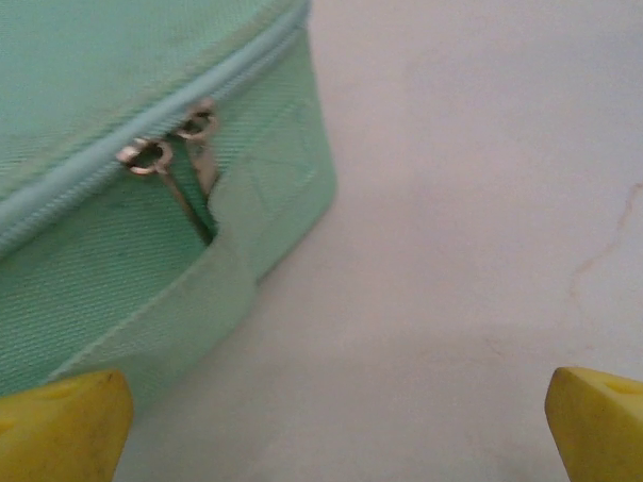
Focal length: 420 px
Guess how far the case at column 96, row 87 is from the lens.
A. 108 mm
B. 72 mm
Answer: A
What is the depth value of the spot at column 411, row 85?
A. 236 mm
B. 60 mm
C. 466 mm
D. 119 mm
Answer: A
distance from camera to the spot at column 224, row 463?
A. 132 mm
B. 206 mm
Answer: A
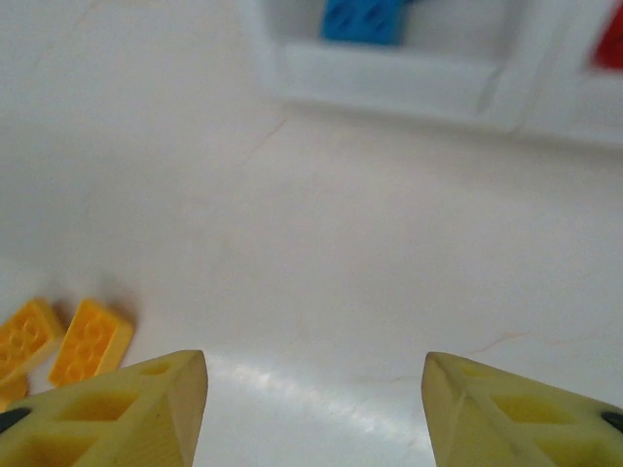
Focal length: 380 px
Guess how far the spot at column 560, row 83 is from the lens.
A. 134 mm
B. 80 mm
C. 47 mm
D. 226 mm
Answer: A
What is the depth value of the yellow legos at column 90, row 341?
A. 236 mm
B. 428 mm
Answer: A
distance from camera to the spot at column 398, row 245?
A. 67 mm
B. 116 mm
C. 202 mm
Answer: C
